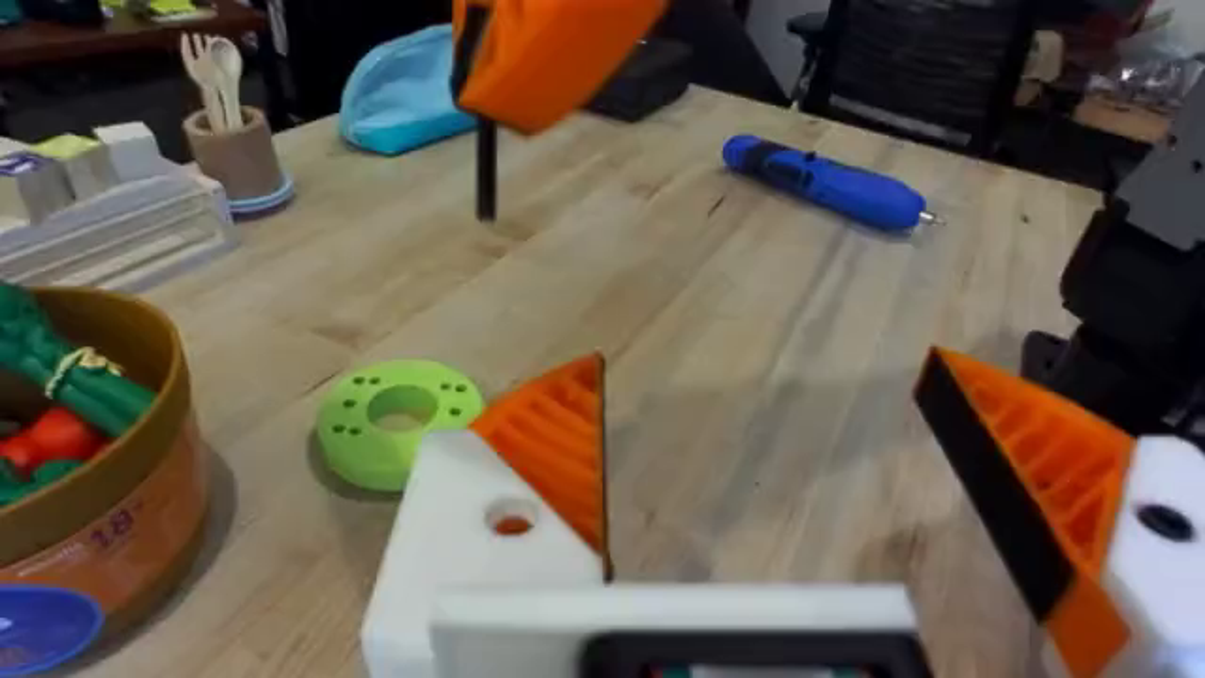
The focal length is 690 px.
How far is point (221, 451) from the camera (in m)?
0.362
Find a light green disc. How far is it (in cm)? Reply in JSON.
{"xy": [403, 398], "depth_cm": 39.1}
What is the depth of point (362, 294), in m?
0.485
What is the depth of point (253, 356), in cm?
42.2
